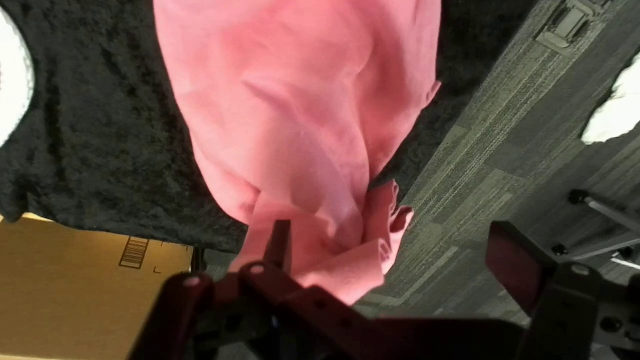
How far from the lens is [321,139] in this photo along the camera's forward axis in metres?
0.177

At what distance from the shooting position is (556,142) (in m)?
1.350

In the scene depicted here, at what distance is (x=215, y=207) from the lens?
27.3 centimetres

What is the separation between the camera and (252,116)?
17.1 cm

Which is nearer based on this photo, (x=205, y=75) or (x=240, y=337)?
(x=240, y=337)

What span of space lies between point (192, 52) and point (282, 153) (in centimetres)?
6.1

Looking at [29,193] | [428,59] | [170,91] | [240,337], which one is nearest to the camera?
[240,337]

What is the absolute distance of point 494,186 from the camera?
1.462 metres

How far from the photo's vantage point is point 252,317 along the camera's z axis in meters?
0.114

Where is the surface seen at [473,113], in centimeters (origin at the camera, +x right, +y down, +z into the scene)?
(51.6, -23.7, 125.1)

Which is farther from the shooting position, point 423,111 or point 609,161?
point 609,161

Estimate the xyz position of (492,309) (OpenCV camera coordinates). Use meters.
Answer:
(0.975, 0.725, 2.094)

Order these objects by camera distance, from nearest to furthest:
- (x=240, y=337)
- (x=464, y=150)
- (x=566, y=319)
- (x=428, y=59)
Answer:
(x=566, y=319), (x=240, y=337), (x=428, y=59), (x=464, y=150)

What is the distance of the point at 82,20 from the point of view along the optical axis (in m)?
0.184

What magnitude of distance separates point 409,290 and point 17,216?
6.152 ft

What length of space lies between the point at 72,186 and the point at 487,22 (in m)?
0.276

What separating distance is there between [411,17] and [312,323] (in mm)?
129

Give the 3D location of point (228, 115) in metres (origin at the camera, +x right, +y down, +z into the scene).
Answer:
(-0.045, -0.032, 0.174)

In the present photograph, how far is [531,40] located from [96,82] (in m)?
1.239

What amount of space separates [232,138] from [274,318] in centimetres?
10.4

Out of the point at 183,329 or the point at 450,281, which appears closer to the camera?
the point at 183,329

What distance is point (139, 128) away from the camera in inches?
8.84

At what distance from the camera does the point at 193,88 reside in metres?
0.173
